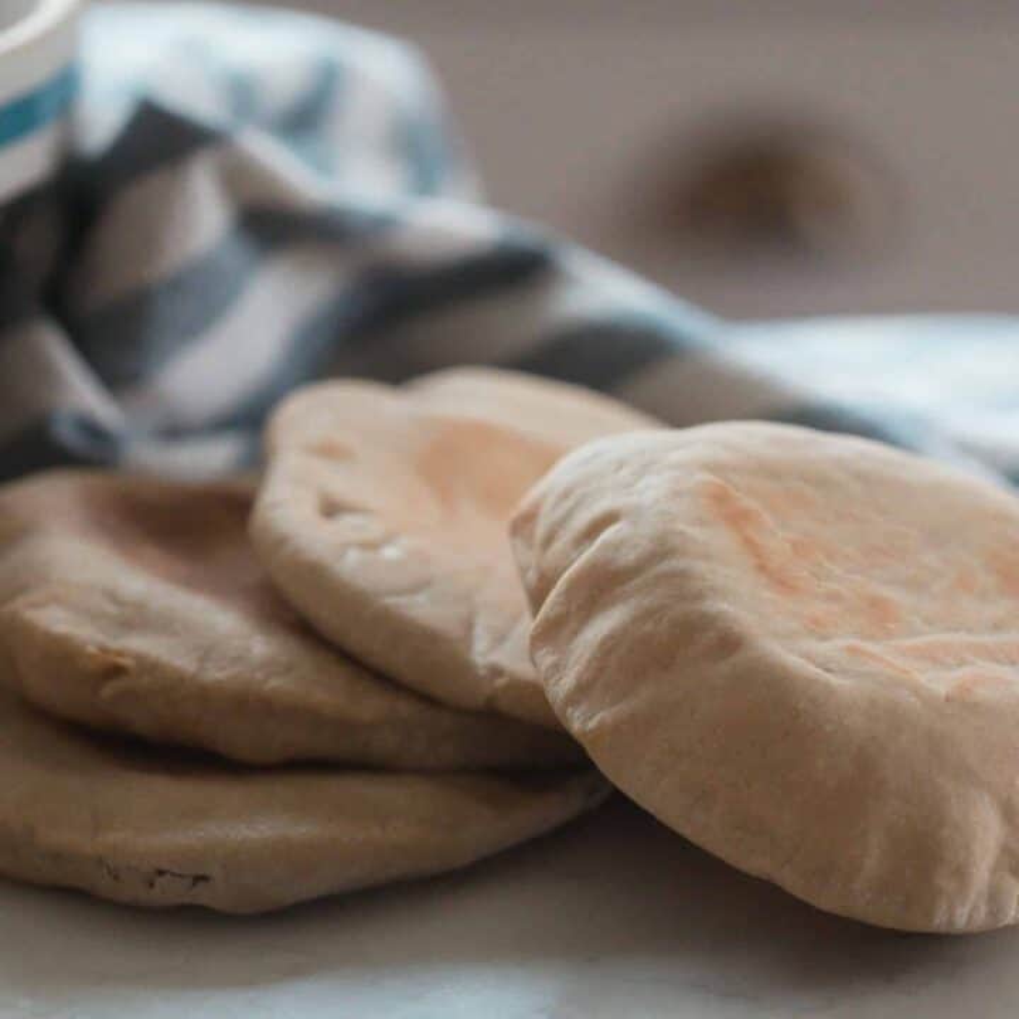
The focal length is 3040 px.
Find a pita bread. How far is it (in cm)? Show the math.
Position in the image: (419, 521)
Opposite edges: (416, 688), (425, 380)
Size in pixels = √((425 − 416)² + (688 − 380)²) = 308 px
Real size ≈ 9.0 cm
Distance = focal length × real size / size in pixels = 3040 × 9.0 / 308 = 88.8 cm
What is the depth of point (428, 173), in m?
1.311
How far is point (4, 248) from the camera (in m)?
1.037
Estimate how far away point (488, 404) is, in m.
0.969
